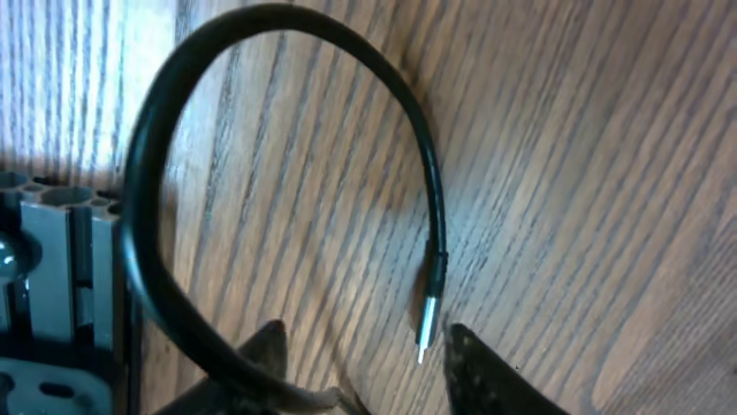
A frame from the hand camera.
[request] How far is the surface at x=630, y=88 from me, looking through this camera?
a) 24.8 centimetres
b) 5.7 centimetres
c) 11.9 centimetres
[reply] c) 11.9 centimetres
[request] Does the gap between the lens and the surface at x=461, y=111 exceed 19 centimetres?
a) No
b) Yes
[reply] a) No
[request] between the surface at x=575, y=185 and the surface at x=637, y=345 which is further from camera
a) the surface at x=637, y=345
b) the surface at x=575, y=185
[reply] a) the surface at x=637, y=345
